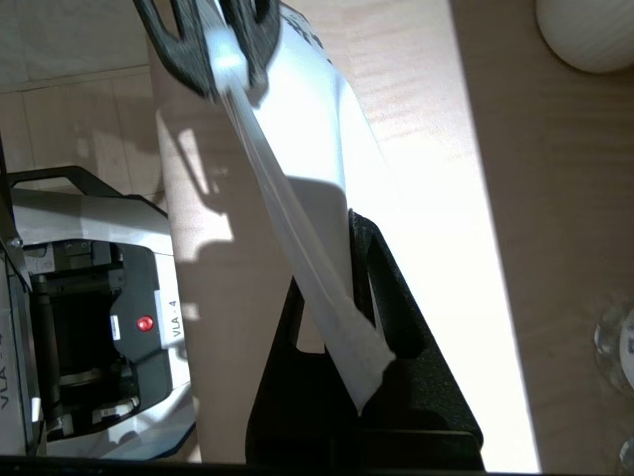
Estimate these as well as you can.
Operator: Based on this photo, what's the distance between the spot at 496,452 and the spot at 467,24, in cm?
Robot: 29 centimeters
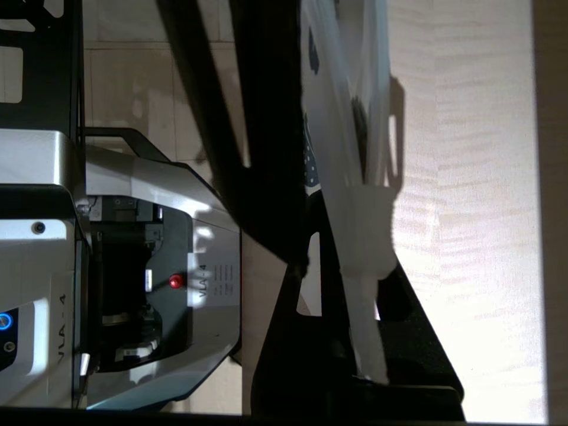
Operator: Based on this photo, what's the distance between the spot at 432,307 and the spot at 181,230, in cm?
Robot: 59 centimeters
